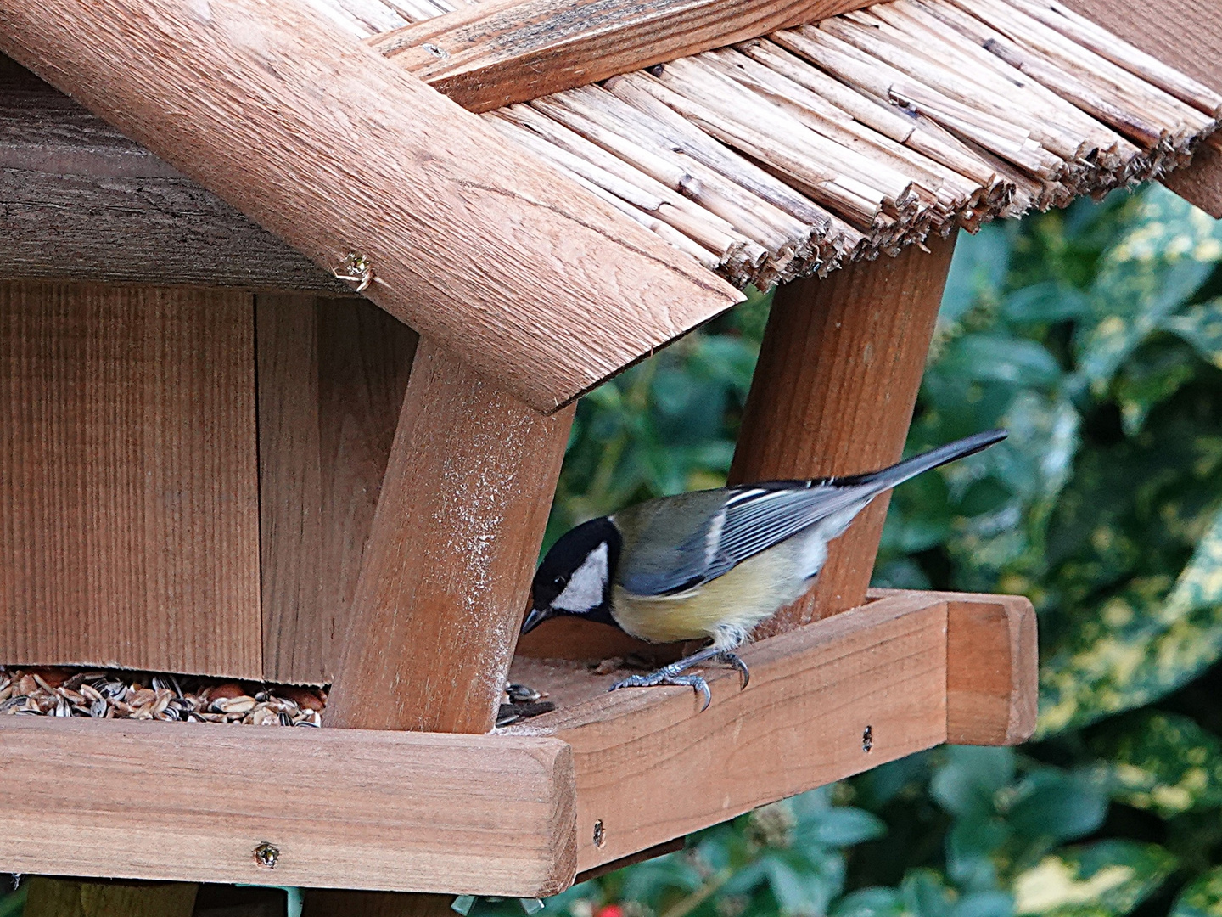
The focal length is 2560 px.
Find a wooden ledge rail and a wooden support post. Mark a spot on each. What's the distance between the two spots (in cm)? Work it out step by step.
Wooden ledge rail: pixel (792, 717), depth: about 63.9 cm
Wooden support post: pixel (840, 399), depth: about 68.7 cm
Difference across the image: about 8.2 cm
Depth difference = 68.7 - 63.9 = 4.8 cm
Distance = sqrt(difference across the image^2 + depth difference^2) = sqrt(8.2^2 + 4.8^2) = 9.5 cm
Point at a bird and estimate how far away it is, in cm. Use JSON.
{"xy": [711, 561], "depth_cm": 67.0}
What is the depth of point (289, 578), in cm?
60.1
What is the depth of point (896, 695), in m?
0.68
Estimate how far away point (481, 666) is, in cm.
54.7
